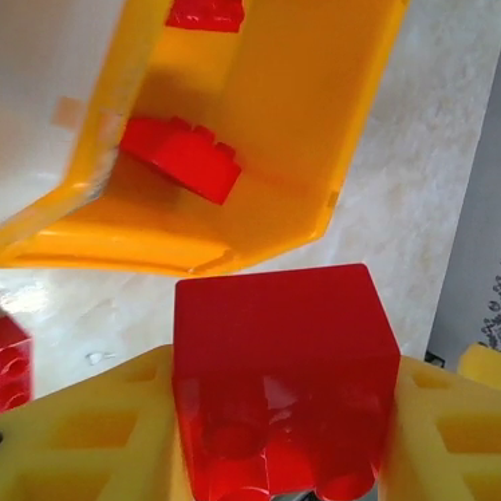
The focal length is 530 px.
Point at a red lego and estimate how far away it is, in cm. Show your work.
Pixel: (287, 356)
Opposite edges: (174, 389), (394, 382)
Size in the image = sqrt((394 - 174)**2 + (389 - 382)**2) = 220 px
Actual size ~ 3.1 cm
Distance from the camera = focal length * actual size / size in the image = 530 * 3.1 / 220 = 7.5 cm
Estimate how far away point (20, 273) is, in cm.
20.8
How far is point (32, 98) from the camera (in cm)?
12.2
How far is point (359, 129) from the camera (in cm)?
21.9
